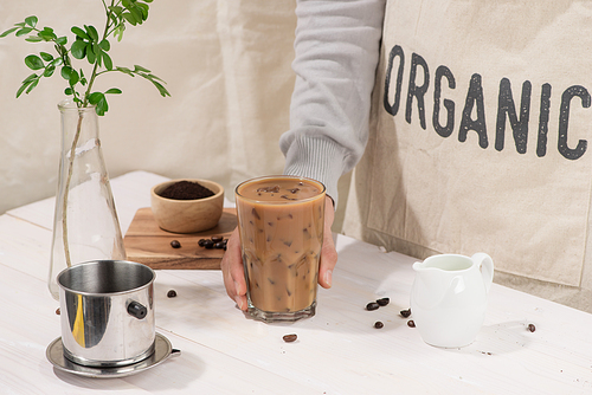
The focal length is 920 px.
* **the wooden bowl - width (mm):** 87
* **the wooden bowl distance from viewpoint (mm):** 1118
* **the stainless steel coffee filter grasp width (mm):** 82
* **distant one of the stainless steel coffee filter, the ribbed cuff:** ribbed cuff
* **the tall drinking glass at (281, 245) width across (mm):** 79
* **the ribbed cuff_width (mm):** 71
